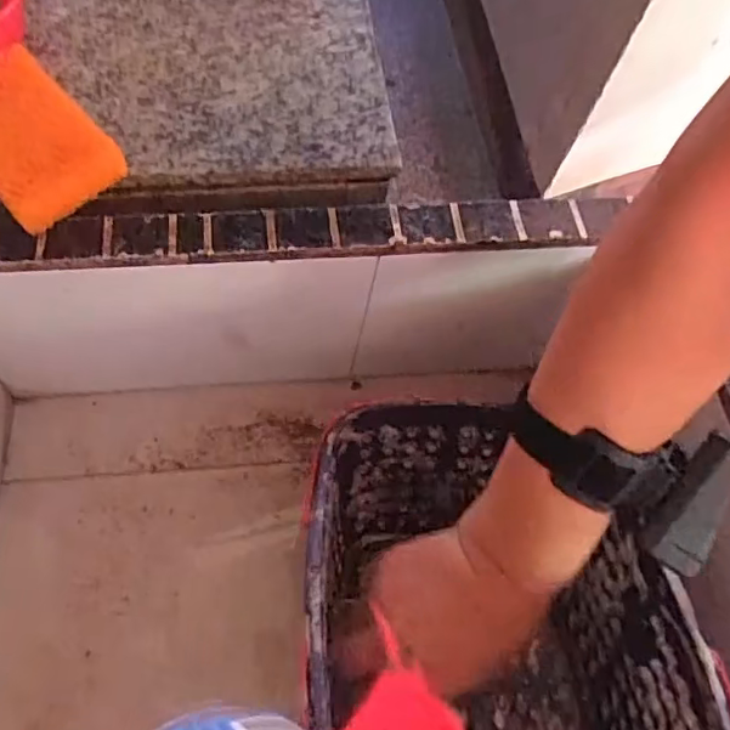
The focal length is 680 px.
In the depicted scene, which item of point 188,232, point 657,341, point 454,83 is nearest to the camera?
point 657,341

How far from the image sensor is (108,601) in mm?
507

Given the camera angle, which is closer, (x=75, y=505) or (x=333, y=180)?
(x=333, y=180)

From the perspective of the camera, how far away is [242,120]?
455mm

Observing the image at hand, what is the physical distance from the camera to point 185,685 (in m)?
0.496

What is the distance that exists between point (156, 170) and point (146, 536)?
0.912 feet

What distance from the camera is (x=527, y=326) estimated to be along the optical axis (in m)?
0.571

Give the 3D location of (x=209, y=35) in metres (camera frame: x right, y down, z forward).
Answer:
(-0.120, -0.254, 0.496)

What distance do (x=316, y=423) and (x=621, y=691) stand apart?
280 mm

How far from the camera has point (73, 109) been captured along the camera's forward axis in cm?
41.0

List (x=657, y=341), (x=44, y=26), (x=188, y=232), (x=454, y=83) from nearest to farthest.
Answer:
(x=657, y=341) → (x=188, y=232) → (x=44, y=26) → (x=454, y=83)

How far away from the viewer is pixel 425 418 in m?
0.497

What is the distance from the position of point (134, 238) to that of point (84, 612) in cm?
28.1

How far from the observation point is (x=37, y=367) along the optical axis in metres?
0.522

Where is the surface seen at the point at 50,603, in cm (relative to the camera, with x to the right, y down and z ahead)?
(-23.1, 17.2, 49.7)

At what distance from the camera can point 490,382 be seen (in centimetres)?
63.3

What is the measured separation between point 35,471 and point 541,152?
42.59 inches

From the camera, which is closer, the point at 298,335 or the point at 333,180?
the point at 333,180

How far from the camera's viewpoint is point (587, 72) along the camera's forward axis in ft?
4.178

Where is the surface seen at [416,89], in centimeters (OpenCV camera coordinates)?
(11.6, -65.2, 156.9)

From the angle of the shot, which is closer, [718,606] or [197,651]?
[718,606]

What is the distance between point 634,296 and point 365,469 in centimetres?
25.9

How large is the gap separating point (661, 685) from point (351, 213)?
318 millimetres
